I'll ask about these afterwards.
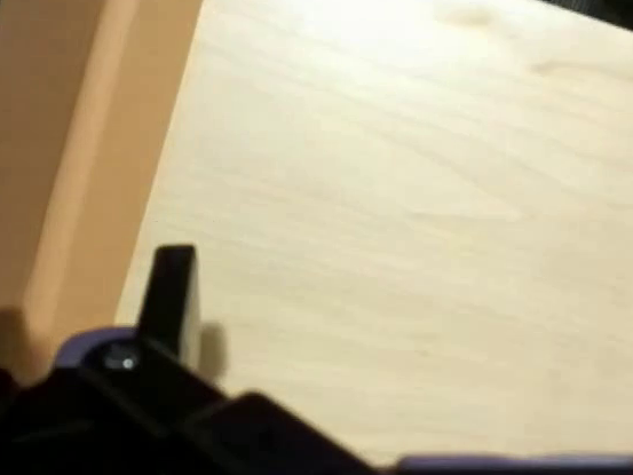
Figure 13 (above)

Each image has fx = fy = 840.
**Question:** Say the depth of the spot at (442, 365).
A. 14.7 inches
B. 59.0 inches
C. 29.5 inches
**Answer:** A

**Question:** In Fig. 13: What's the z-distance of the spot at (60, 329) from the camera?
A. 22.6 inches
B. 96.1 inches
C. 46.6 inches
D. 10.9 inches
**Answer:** D

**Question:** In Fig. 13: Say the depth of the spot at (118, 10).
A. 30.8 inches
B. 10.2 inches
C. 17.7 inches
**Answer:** B

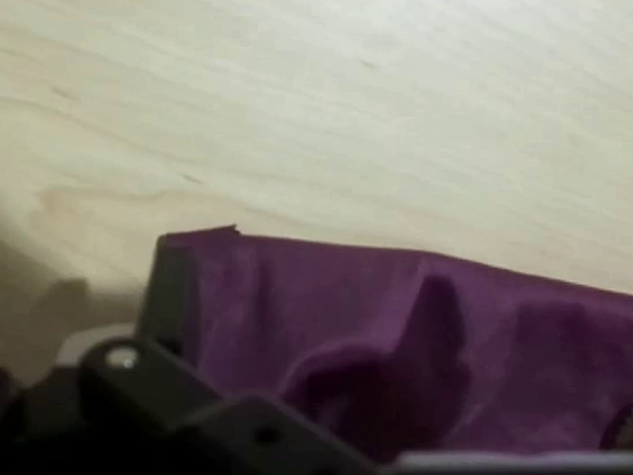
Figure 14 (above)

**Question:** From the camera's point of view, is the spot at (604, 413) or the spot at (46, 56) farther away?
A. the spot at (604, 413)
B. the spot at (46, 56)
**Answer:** A

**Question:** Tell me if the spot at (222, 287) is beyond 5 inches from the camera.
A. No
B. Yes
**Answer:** B

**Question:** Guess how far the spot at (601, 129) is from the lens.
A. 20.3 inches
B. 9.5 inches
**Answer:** B

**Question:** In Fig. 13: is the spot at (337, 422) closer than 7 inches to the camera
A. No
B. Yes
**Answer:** A

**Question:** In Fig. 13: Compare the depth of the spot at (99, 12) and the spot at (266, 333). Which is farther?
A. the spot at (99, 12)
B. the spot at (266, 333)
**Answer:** B

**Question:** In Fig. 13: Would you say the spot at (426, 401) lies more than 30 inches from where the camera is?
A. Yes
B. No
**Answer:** B

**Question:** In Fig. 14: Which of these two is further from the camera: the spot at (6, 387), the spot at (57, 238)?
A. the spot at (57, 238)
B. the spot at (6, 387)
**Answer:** A

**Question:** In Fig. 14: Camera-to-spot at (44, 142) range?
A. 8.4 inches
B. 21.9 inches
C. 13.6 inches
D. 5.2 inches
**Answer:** A

